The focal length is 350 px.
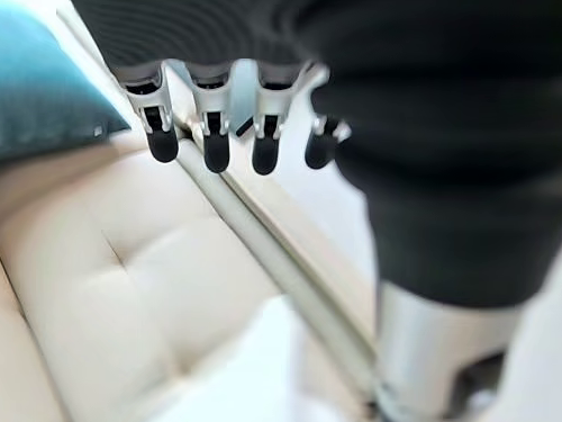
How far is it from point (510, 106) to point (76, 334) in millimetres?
568

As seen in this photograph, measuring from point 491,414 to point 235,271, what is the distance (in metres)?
0.54

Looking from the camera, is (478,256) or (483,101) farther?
(478,256)

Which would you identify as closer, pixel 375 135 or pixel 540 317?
pixel 375 135

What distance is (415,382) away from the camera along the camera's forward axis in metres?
0.14

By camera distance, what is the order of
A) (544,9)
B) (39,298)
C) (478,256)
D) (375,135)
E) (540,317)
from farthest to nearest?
(540,317) > (39,298) > (478,256) > (375,135) > (544,9)

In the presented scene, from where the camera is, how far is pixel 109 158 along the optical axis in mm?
624

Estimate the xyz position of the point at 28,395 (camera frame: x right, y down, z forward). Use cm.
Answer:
(-32.5, 23.8, 43.8)

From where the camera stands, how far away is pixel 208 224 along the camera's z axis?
0.60 meters

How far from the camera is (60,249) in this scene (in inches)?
21.04

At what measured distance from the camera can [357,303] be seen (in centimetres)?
57.6

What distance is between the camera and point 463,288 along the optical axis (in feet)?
0.32

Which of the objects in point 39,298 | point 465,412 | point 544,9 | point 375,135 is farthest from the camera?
point 39,298

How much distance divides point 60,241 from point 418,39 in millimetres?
614

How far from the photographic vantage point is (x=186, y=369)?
1.581 ft

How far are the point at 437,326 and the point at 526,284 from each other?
0.03 metres

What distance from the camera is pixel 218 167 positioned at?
23.8 centimetres

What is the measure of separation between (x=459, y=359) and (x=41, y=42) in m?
0.71

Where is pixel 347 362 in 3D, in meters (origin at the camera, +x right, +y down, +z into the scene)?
(0.103, 0.236, 0.543)

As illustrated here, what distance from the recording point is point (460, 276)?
0.310 ft

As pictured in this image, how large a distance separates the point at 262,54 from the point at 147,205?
56.6cm

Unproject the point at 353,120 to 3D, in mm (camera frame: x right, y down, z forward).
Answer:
(13, -16, 64)
